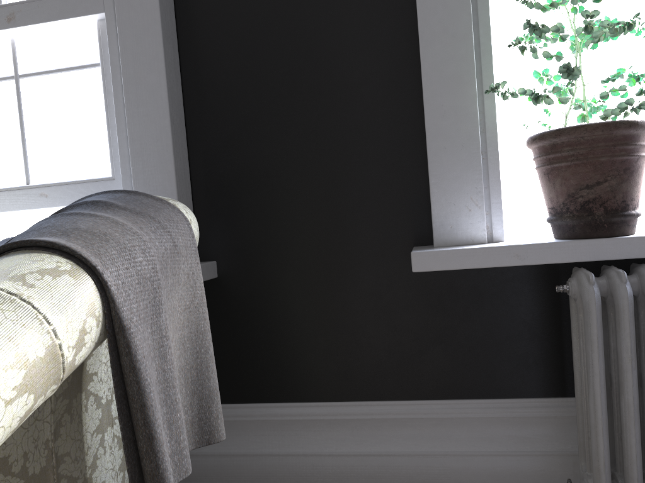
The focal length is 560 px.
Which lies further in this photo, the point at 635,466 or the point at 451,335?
the point at 451,335

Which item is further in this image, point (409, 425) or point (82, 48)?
point (82, 48)

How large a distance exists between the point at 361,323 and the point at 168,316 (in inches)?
46.2

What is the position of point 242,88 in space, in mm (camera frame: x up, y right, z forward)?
(640, -312, 2171)

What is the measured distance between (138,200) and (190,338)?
1.01ft

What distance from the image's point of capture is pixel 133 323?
0.89 m

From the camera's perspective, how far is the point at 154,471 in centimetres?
89

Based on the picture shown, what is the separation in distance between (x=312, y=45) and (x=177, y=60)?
0.54m

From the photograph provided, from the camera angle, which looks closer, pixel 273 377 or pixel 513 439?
pixel 513 439

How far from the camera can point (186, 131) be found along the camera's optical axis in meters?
2.23

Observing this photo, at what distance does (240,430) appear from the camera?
88.3 inches

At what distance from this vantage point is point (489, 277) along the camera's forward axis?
6.70ft

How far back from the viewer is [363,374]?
2.16 metres

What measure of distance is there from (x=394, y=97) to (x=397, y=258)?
598 mm

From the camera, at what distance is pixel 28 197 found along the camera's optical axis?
7.60 feet

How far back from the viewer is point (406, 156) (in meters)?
2.07

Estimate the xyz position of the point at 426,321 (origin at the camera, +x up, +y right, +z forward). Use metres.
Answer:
(-0.26, 0.39, 2.10)

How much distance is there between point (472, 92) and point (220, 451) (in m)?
1.68

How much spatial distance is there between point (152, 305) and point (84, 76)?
1661 millimetres

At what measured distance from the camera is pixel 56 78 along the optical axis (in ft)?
7.50

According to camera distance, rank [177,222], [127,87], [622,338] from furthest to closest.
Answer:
[127,87]
[622,338]
[177,222]

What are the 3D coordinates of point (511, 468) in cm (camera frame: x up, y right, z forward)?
(-79, 69, 203)

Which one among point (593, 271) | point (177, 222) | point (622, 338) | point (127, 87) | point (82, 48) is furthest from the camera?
point (82, 48)
